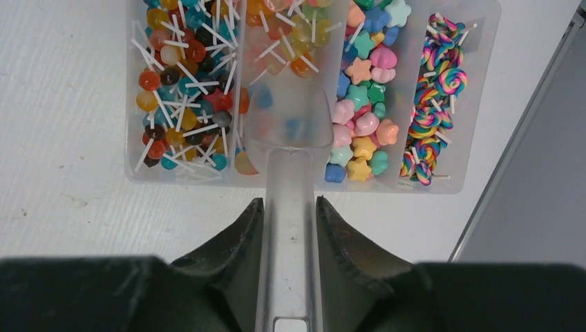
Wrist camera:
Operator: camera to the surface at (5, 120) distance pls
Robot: around 0.225 m
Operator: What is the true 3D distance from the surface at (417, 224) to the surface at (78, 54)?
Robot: around 0.370 m
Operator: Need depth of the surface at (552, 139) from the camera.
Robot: around 0.363 m
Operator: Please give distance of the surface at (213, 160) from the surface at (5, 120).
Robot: around 0.158 m
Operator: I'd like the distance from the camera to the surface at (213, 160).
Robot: around 0.250 m
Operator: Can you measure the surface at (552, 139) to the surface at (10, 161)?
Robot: around 0.556 m
